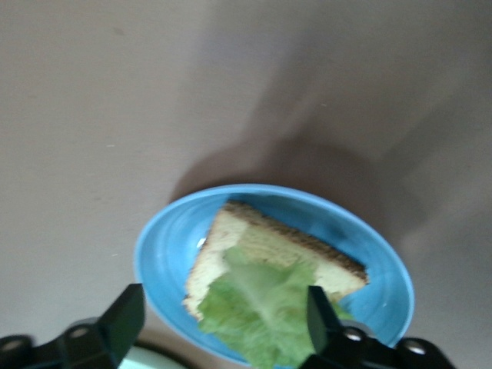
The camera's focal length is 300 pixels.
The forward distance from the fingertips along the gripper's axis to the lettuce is 34 mm.
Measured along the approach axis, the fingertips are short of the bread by 27 mm.
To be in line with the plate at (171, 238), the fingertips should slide 45 mm to the left.
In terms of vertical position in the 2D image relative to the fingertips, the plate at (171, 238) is further up.
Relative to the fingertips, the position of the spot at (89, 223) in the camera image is higher.
